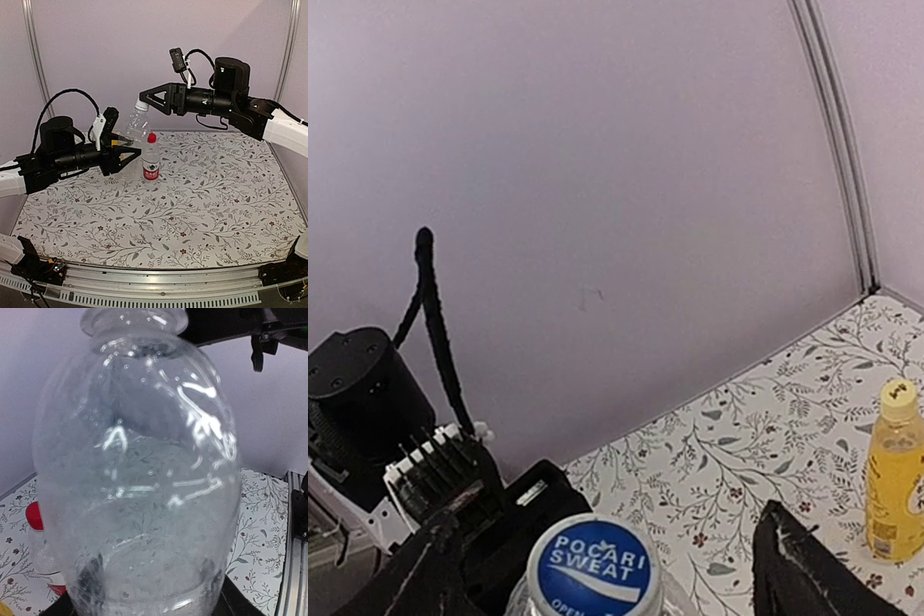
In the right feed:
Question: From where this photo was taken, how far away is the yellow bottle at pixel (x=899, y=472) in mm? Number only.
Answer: 336

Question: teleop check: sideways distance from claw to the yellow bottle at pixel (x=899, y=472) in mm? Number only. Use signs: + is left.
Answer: -238

